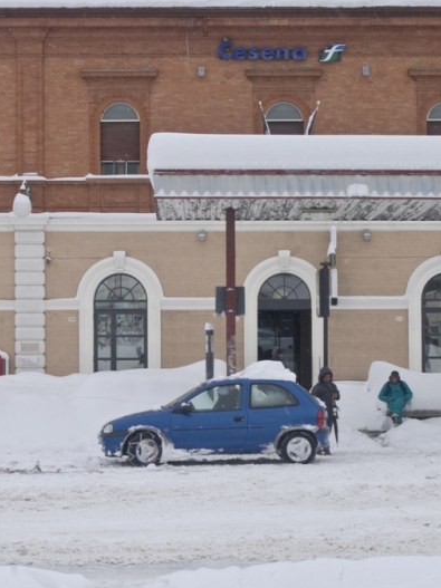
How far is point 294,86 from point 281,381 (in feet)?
33.9

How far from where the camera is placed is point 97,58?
74.6 ft

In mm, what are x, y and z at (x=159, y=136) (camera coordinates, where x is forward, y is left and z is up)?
(16383, 1056, 2708)

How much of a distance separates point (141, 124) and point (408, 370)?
859 cm

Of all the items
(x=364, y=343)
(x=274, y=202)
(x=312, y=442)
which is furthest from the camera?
(x=364, y=343)

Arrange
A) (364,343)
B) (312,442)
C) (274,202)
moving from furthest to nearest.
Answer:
(364,343) → (274,202) → (312,442)

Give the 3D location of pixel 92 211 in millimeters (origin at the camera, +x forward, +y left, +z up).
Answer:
(22367, 2997, 1932)

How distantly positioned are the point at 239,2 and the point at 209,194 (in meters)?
8.34

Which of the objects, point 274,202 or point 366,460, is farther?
point 274,202

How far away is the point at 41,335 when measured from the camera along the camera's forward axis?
22113mm

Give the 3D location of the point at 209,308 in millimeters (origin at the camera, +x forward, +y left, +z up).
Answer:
(21984, 255, -333)

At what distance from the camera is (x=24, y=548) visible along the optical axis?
9255 mm

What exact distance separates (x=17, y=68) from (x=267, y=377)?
38.6 feet

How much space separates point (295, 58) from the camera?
74.2ft

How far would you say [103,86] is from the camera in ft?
74.5

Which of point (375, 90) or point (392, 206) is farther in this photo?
point (375, 90)

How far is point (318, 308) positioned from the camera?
2149 centimetres

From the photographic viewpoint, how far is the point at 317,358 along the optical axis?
21910 mm

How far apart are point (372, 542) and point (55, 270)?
14374 millimetres

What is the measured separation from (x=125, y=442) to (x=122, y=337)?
7950mm

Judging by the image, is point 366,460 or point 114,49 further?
point 114,49

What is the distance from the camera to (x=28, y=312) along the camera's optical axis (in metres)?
22.1

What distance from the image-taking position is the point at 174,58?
2272 cm
